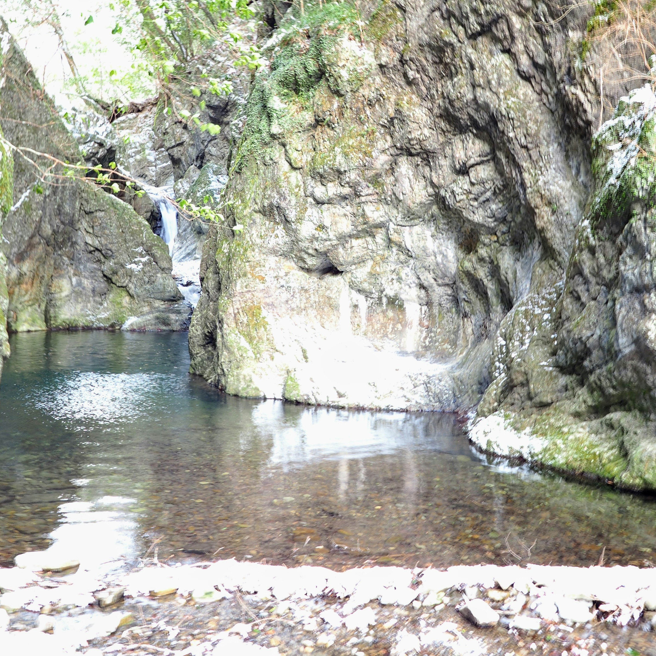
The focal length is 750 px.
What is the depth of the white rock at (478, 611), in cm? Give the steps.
Endpoints: (466, 601), (494, 626)
Physical span ≈ 20.4 cm
Apparent span = √((494 - 466)² + (626 - 601)²) = 38 px
Depth = focal length × physical span / apparent span = 750 × 20.4 / 38 = 402.6 cm
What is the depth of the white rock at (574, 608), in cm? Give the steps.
Endpoints: (556, 607), (593, 613)
Physical span ≈ 19.9 cm
Apparent span = √((593 - 556)² + (613 - 607)²) = 37 px
Depth = focal length × physical span / apparent span = 750 × 19.9 / 37 = 403.4 cm
